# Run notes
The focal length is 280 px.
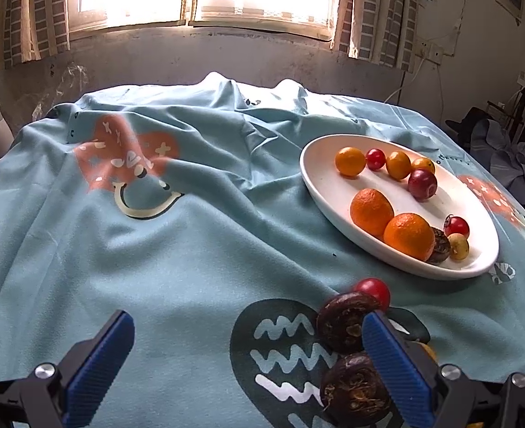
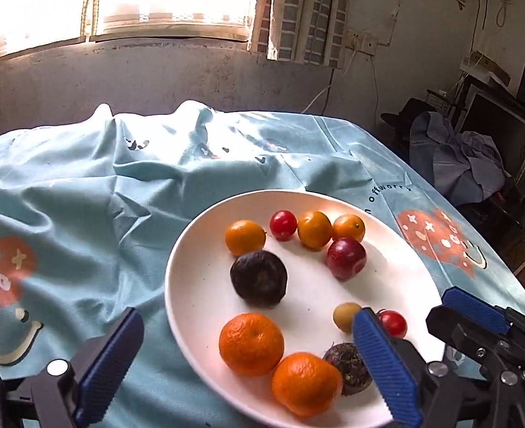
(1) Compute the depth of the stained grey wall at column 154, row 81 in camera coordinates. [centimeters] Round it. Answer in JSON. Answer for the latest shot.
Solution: {"value_cm": 85}
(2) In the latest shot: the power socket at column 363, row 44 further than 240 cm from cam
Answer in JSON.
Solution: {"value": false}
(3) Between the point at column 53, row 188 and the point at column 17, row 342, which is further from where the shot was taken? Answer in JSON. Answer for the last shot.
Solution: {"value": "point at column 53, row 188"}
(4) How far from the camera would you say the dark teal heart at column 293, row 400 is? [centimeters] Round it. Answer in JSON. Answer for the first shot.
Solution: {"value_cm": 14}
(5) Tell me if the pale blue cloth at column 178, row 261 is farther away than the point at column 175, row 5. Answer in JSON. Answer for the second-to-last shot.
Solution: {"value": false}
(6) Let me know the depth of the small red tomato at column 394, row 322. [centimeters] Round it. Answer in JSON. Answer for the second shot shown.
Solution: {"value_cm": 21}
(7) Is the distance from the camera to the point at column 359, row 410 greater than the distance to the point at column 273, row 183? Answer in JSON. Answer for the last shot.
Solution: {"value": false}
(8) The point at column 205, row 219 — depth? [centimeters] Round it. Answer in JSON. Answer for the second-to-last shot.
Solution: {"value_cm": 24}
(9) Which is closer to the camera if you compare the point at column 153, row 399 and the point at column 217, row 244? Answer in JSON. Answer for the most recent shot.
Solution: {"value": "point at column 153, row 399"}
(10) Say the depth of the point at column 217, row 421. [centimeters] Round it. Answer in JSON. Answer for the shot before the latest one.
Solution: {"value_cm": 12}
